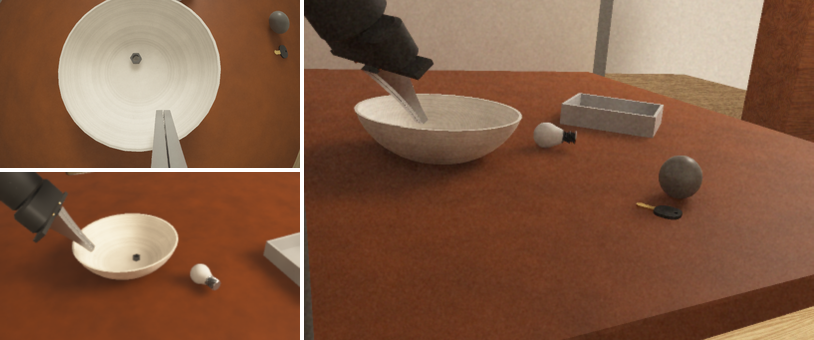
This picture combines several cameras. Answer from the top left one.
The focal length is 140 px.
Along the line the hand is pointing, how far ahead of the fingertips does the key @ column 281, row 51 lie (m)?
0.087 m
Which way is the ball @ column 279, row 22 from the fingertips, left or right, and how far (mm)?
right by 203 mm
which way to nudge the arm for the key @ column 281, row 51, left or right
right
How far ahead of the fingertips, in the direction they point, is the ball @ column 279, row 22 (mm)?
90 mm
